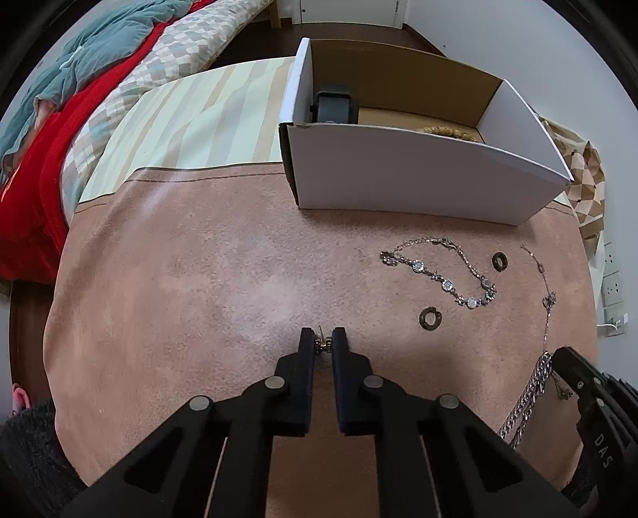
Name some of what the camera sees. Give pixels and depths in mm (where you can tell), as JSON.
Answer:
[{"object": "beaded bracelet", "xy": [447, 131]}, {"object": "thick silver chain", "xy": [530, 395]}, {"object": "small gold earring", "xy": [324, 343], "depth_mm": 129}, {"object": "black watch", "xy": [335, 104], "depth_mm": 122}, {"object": "white cardboard box", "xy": [419, 175], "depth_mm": 114}, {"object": "silver gem bracelet", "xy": [443, 274]}]

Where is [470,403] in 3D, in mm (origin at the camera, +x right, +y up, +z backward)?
(94, -84, -116)

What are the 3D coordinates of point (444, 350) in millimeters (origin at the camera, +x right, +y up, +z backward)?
(74, -48, -127)

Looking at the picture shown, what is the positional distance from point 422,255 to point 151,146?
26.6 cm

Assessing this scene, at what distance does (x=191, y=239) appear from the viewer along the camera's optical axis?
0.487 ft

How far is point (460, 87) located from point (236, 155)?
0.20m

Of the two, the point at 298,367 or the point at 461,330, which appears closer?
the point at 298,367

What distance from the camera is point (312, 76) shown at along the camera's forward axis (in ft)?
0.47

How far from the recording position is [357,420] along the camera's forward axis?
0.07 m

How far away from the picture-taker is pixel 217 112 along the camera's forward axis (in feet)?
0.58

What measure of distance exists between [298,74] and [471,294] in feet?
0.55

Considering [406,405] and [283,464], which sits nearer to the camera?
[406,405]

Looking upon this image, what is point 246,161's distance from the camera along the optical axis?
16.7 centimetres

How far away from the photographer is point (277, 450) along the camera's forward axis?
111 mm

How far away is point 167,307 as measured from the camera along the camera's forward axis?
134 mm

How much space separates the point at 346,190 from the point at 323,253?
0.04m

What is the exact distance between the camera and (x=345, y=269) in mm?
142

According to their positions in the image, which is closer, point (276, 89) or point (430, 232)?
point (430, 232)
